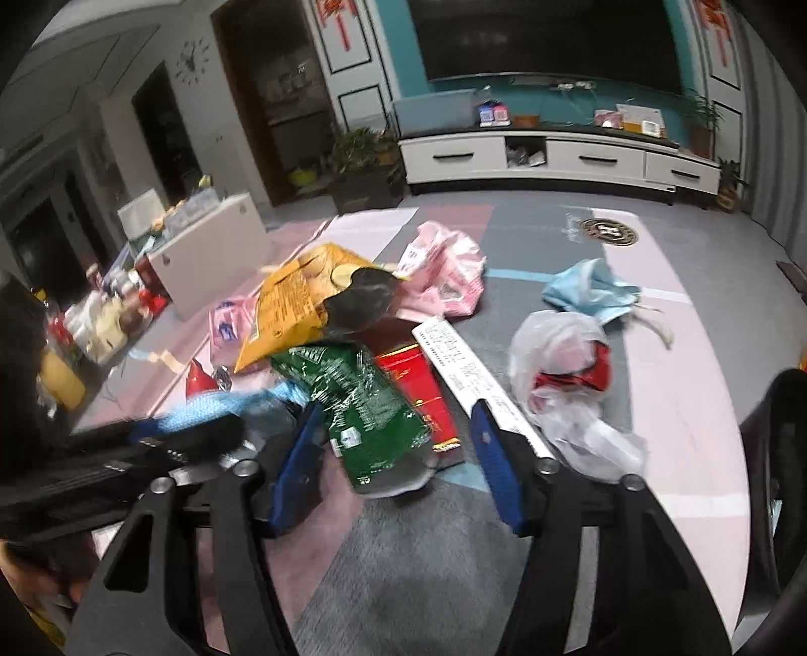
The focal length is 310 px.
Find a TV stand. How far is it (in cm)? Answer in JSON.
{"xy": [554, 155], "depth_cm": 133.1}
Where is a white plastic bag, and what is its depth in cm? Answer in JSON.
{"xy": [566, 363], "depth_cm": 14.3}
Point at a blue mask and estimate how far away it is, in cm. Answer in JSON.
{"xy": [591, 293], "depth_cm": 20.8}
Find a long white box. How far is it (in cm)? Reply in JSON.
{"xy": [469, 374], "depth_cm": 17.1}
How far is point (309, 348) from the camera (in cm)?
18.6
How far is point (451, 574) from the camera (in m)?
0.121
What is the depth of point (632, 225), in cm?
32.4
